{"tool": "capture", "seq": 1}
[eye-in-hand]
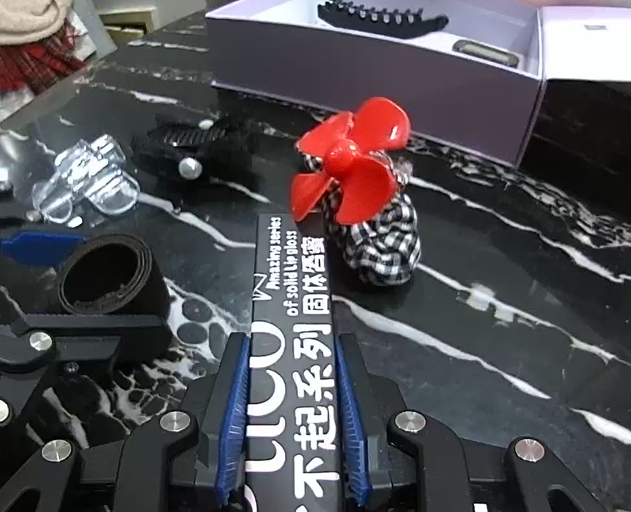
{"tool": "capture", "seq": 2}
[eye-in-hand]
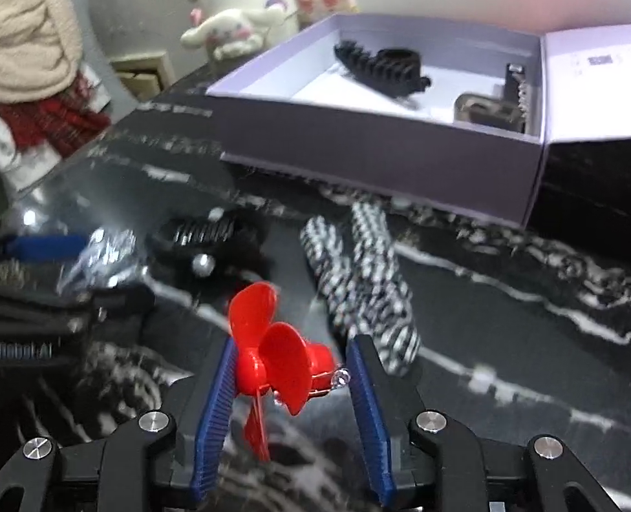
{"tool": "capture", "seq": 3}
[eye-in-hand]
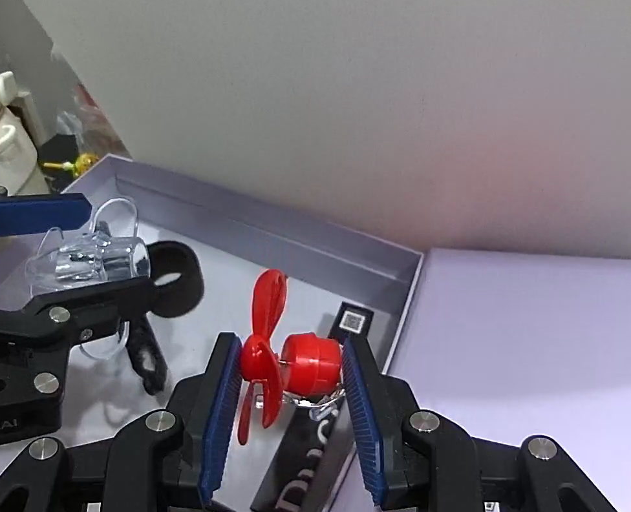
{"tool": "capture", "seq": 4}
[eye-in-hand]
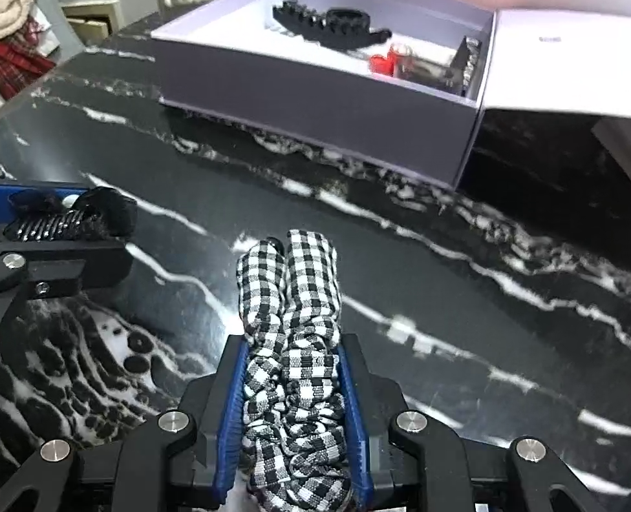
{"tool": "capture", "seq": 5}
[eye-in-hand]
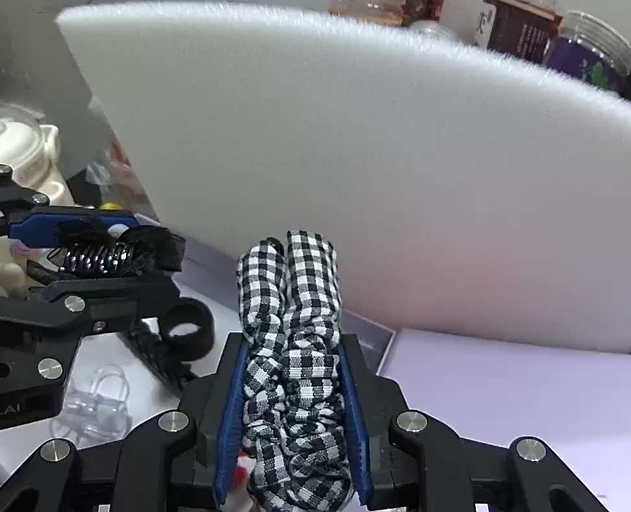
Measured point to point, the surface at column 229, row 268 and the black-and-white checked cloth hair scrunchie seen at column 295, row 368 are nineteen centimetres apart.
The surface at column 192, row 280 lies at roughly thirty-one centimetres from the camera.
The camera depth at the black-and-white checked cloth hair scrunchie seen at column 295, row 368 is ten centimetres.
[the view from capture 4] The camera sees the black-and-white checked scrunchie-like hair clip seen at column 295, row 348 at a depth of eleven centimetres.
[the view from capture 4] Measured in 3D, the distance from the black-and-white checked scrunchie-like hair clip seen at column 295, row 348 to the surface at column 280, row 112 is seventeen centimetres.
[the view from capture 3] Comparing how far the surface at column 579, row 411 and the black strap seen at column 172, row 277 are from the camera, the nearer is the surface at column 579, row 411.
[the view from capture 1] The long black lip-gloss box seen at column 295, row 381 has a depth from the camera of eleven centimetres.
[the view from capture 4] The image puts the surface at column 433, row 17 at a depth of thirty-three centimetres.
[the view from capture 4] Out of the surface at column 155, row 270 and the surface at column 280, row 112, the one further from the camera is the surface at column 280, row 112.
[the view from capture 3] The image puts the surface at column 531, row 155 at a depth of thirteen centimetres.
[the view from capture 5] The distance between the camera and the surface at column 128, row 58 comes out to fifteen centimetres.
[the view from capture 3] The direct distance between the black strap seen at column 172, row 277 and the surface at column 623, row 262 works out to twenty-four centimetres.
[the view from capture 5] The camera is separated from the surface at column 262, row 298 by twelve centimetres.
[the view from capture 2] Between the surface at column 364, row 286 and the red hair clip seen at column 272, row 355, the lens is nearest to the red hair clip seen at column 272, row 355.
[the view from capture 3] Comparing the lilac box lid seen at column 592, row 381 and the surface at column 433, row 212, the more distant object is the surface at column 433, row 212.
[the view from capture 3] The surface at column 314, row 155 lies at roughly seventeen centimetres from the camera.
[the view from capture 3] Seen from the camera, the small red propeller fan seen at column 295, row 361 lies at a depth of eleven centimetres.
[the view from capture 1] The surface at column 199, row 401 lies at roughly nine centimetres from the camera.
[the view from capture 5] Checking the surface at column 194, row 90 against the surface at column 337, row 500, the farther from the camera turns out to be the surface at column 194, row 90.
